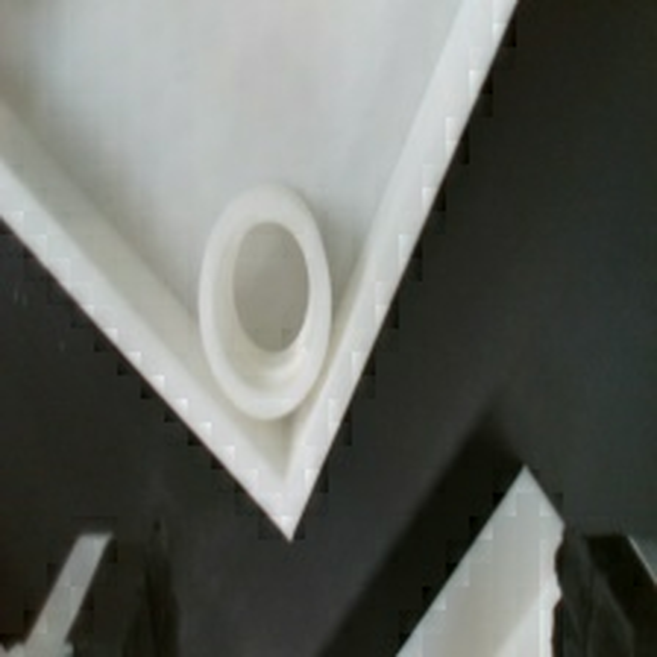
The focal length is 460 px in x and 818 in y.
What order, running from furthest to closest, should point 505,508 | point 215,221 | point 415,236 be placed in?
1. point 505,508
2. point 215,221
3. point 415,236

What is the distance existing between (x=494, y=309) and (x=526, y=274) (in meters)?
0.012

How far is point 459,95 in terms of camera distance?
10.8cm

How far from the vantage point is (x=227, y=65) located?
130 mm

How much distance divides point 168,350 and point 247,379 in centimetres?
2.0

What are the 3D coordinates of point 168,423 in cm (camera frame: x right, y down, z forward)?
(-5.2, 1.8, 14.6)

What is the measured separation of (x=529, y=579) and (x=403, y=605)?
4.2 cm

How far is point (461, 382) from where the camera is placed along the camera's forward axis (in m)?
0.151

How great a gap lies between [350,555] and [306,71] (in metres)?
0.089

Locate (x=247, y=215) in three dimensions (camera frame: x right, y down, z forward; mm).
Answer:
(-21, -15, 111)

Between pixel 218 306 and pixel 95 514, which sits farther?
pixel 95 514

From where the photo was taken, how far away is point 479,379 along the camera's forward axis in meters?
0.151

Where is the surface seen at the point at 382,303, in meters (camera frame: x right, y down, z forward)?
(0.012, -0.003, 0.115)

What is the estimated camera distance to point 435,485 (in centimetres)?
15.5

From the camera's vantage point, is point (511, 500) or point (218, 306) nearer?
point (218, 306)

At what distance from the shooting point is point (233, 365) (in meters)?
0.119

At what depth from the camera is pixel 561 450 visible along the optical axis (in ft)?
0.514

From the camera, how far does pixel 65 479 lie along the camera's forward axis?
14.5 centimetres

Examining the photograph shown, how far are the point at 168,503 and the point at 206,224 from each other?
0.053 m

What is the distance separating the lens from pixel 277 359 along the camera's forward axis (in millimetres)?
135

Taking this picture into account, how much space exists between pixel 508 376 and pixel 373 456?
0.046 meters

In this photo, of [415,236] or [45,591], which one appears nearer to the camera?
[415,236]

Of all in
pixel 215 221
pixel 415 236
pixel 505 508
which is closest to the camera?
pixel 415 236
